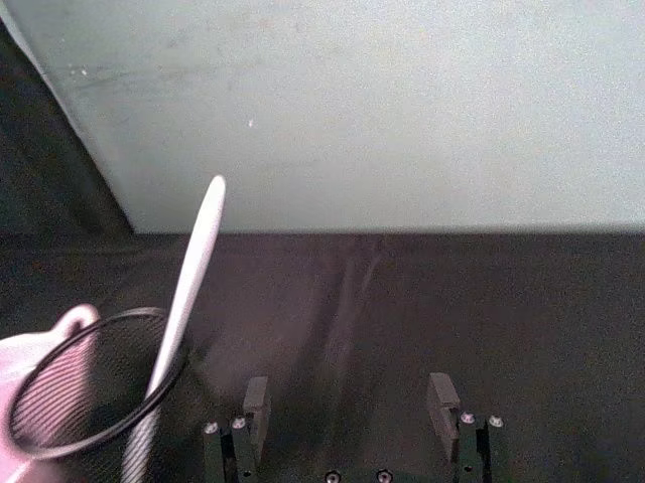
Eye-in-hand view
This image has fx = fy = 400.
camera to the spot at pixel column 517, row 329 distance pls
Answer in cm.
29.7 cm.
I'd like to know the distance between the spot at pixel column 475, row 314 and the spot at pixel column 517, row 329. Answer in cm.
3.2 cm.
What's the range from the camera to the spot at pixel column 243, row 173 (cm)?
81.0 cm.
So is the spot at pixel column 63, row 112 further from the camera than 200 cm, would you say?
No.
